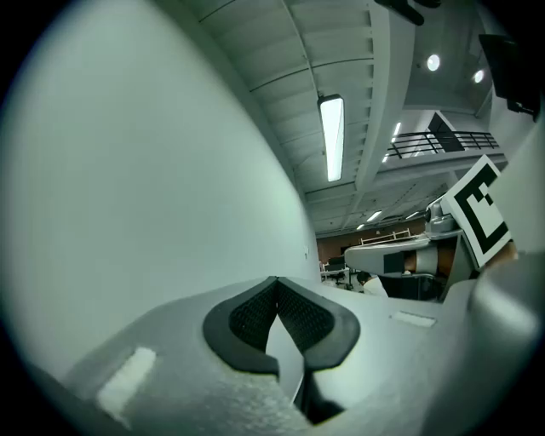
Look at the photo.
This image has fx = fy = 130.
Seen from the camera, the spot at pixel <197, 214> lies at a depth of 303 mm.
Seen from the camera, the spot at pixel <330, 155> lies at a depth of 1050 mm.
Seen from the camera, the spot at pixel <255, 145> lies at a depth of 685 mm.
